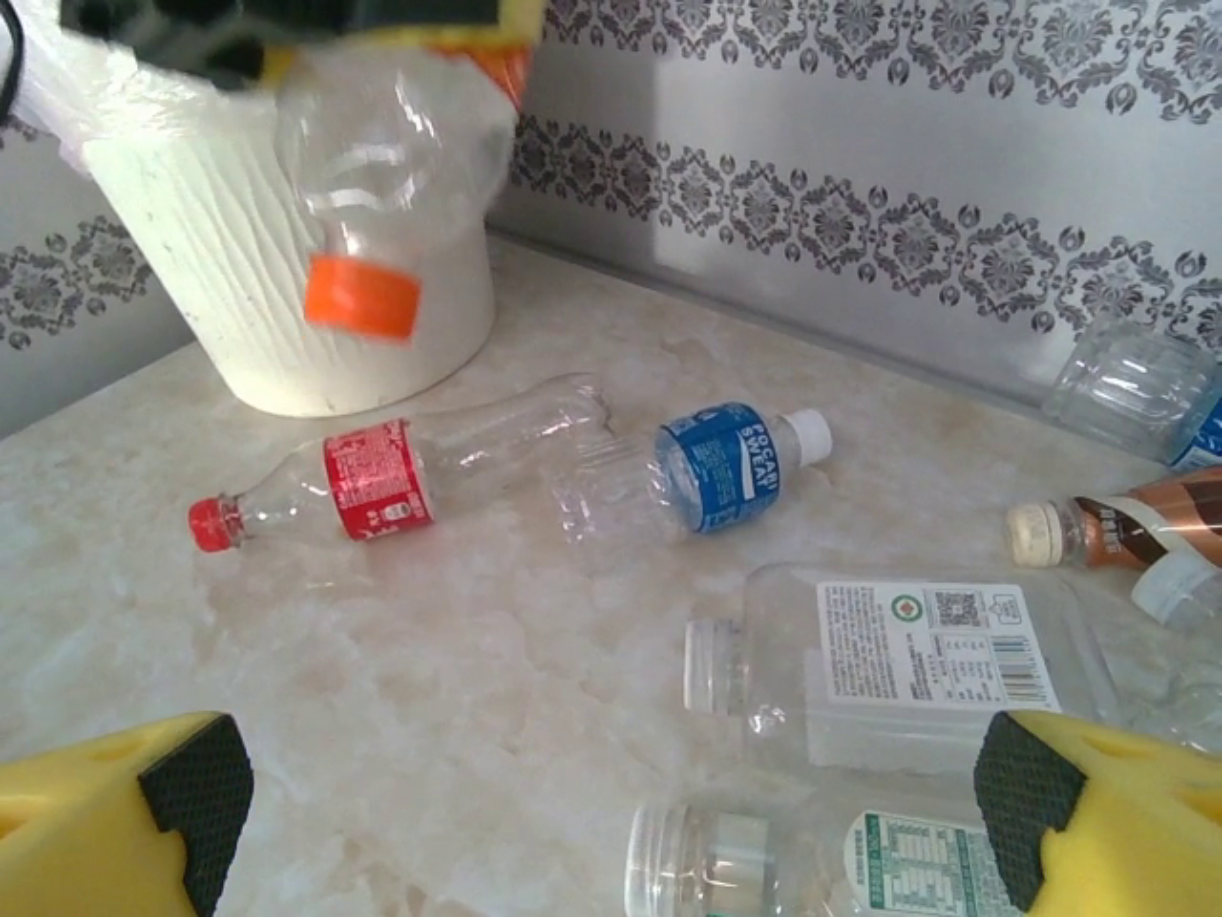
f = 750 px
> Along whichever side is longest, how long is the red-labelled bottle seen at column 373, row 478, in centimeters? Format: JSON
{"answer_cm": 23.7}
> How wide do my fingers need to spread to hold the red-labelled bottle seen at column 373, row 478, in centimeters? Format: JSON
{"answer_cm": 6.2}
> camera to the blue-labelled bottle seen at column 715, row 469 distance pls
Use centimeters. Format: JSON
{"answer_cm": 38.1}
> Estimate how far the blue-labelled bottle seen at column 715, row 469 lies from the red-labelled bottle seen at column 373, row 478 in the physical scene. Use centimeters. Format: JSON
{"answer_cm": 18.2}
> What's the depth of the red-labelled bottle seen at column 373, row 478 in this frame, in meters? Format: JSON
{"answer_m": 0.404}
